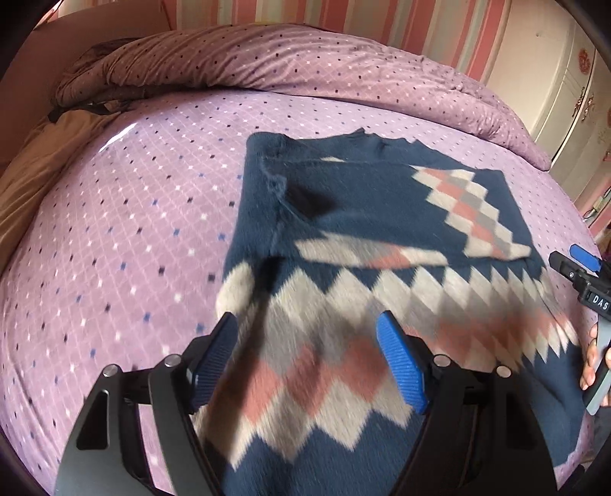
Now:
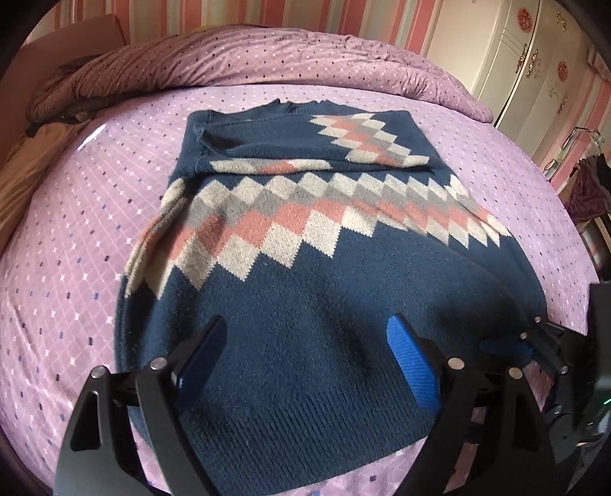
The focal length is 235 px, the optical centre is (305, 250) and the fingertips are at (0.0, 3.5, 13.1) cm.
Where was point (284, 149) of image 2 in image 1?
[396, 229]
